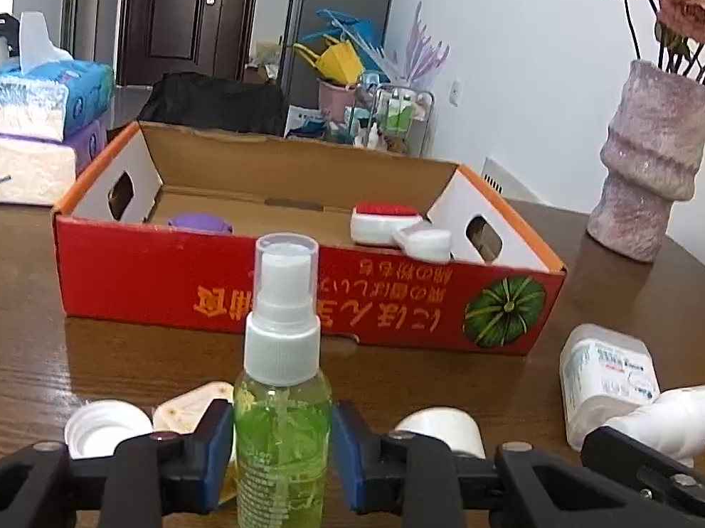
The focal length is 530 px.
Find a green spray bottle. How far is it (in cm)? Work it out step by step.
Location: (284, 433)
Opposite edges: (233, 396), (331, 396)
Span in the image = 331 - 233 = 98 px
Real span: about 2.8 cm
Distance = focal length * real span / span in the image = 530 * 2.8 / 98 = 15.1 cm
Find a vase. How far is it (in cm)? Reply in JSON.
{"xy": [650, 163], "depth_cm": 50.1}
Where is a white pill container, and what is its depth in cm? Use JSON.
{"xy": [604, 376], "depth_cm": 26.9}
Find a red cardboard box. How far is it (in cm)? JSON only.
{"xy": [382, 303], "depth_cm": 32.0}
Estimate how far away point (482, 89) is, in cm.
158.3
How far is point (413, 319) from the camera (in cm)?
32.8
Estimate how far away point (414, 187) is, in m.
0.517
